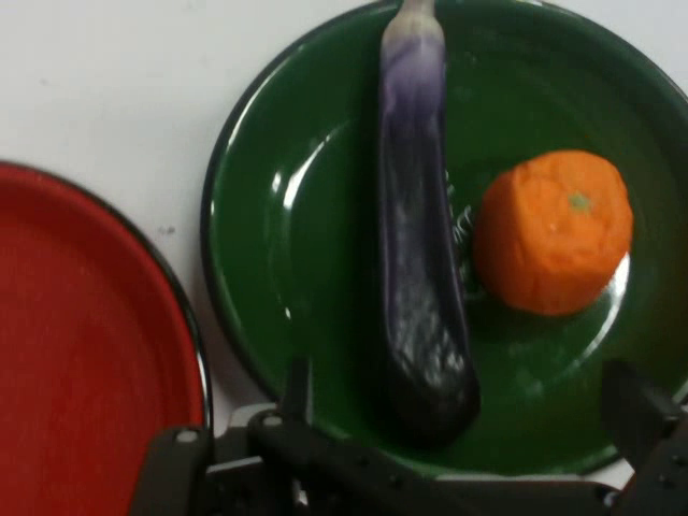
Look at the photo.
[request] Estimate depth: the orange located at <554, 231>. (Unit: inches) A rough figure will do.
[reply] 10 in
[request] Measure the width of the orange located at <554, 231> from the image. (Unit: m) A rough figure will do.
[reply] 0.06 m
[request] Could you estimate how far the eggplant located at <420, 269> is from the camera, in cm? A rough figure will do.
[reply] 26 cm
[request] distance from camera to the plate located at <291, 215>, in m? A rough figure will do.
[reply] 0.30 m
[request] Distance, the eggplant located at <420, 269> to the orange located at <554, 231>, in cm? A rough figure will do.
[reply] 5 cm
